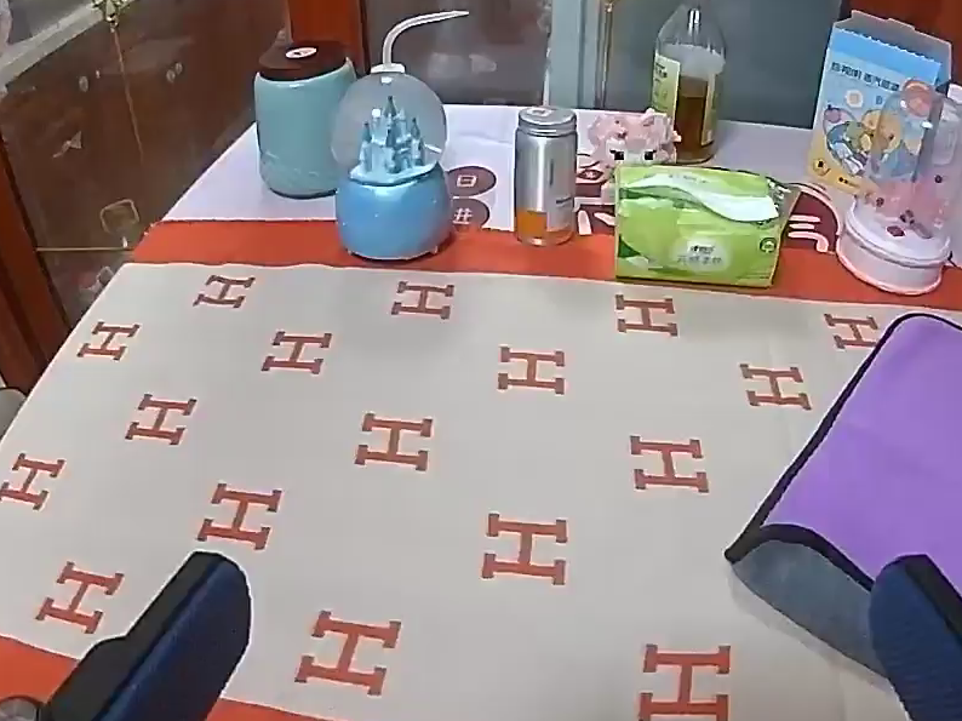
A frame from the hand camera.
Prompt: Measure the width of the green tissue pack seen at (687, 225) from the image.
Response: 13.3 cm

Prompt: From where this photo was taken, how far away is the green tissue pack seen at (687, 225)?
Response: 57.7 cm

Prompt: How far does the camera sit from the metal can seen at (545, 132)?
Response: 59.2 cm

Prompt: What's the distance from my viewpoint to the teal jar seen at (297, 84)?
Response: 63.0 cm

